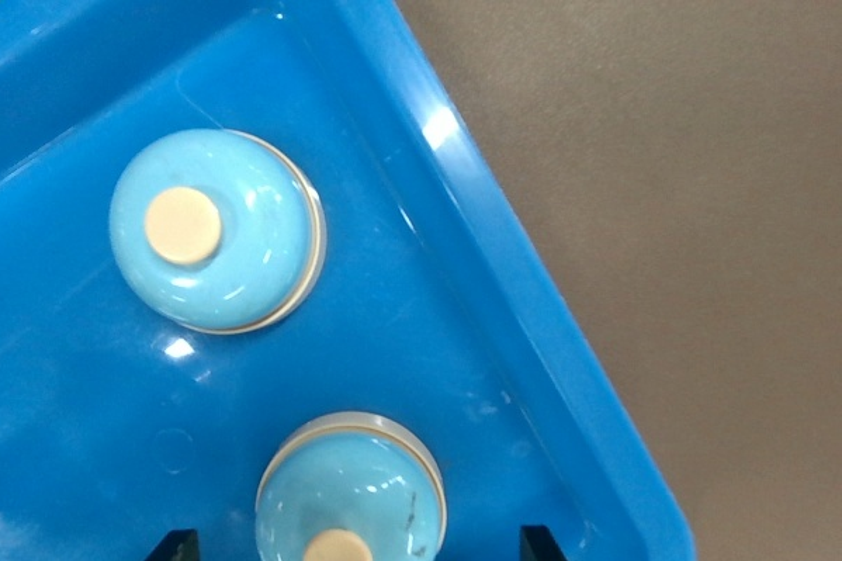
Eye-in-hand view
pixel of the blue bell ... [347, 515]
